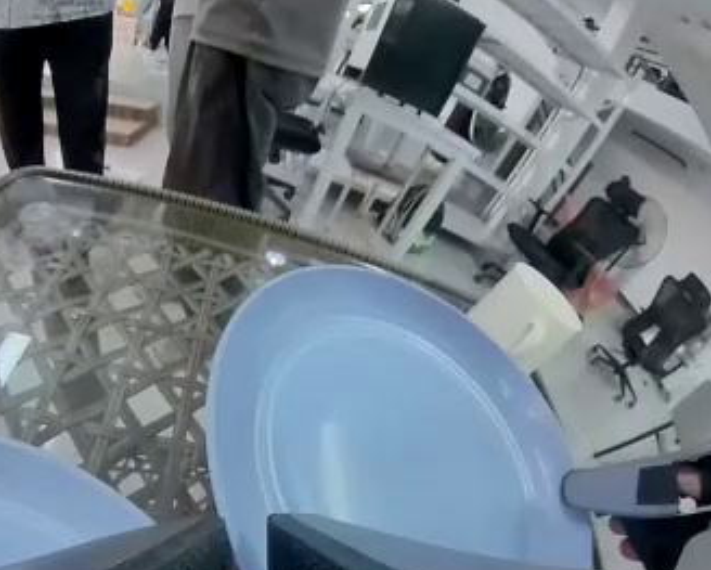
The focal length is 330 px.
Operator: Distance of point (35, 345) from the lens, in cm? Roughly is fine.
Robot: 13 centimeters.
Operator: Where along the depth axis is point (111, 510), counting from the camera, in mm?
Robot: 72 millimeters.
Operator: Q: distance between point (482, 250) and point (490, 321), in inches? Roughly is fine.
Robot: 114 inches.
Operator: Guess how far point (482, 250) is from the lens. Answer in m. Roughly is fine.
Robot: 3.02 meters.
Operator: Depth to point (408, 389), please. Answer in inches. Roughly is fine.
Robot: 8 inches.
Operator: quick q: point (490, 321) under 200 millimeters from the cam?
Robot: No.
